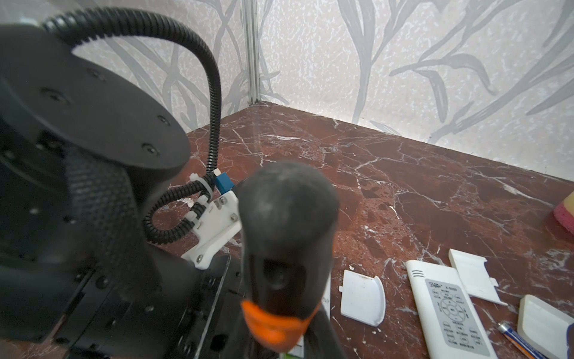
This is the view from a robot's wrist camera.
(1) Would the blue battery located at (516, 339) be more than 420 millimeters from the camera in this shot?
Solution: no
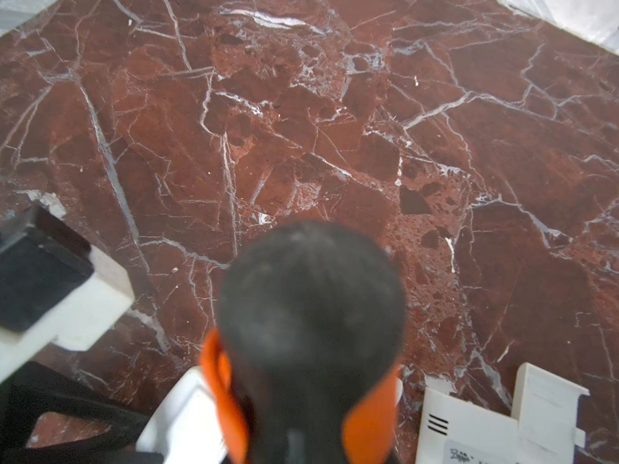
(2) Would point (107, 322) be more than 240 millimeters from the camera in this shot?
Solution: no
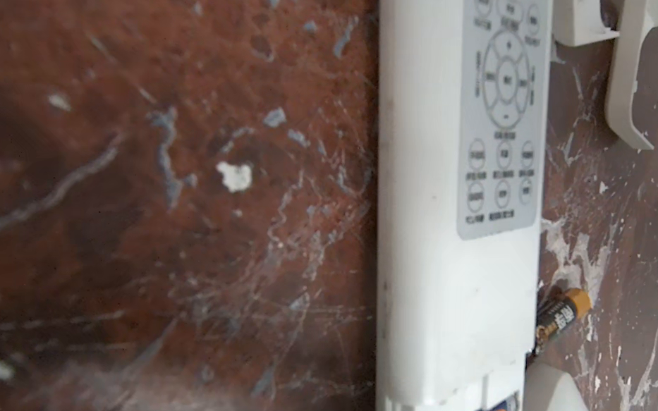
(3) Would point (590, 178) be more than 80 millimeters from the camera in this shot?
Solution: yes
